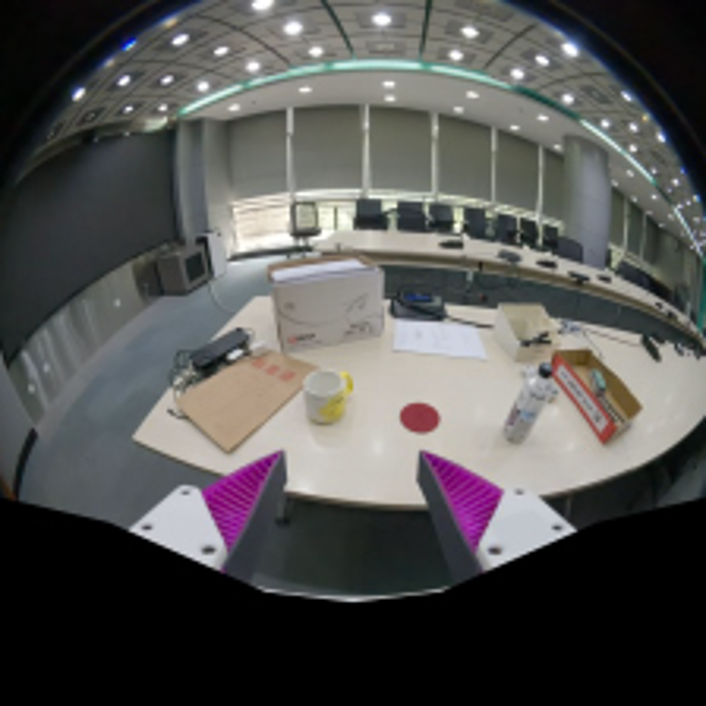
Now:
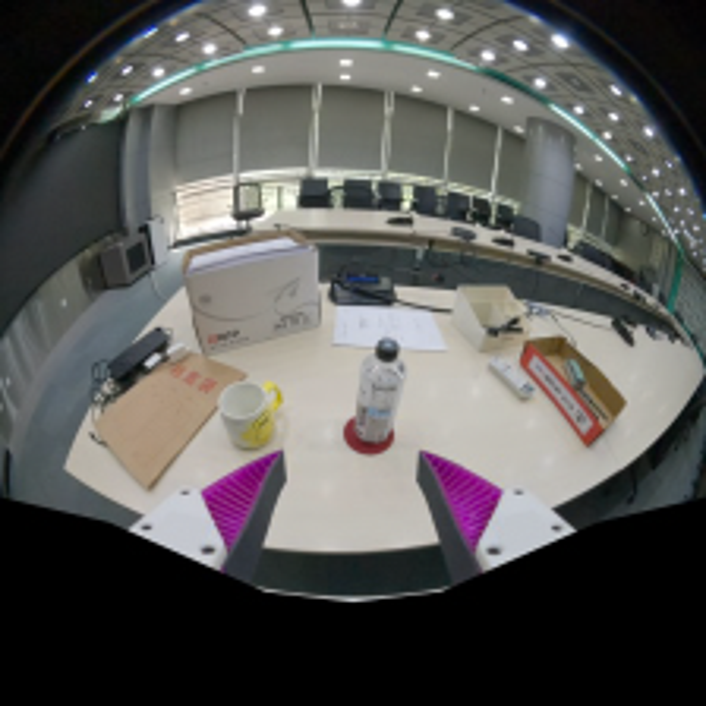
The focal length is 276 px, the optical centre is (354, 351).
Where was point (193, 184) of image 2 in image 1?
[250, 200]
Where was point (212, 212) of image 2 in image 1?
[269, 229]
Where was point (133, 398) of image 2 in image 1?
[217, 383]
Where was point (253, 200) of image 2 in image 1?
[310, 219]
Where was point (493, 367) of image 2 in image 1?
[525, 373]
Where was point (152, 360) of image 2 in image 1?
[235, 354]
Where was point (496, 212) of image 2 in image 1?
[543, 234]
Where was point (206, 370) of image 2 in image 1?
[285, 364]
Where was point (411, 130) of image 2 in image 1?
[458, 152]
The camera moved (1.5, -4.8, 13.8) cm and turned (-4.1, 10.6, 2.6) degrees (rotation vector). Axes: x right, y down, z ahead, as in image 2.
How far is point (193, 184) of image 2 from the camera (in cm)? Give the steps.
Same point in image 1: (250, 200)
Lens distortion: too large to triangulate
Depth by eye ≈ 373.7 cm
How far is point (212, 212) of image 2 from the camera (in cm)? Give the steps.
Same point in image 1: (269, 229)
Lens distortion: too large to triangulate
Depth by eye ≈ 421.4 cm
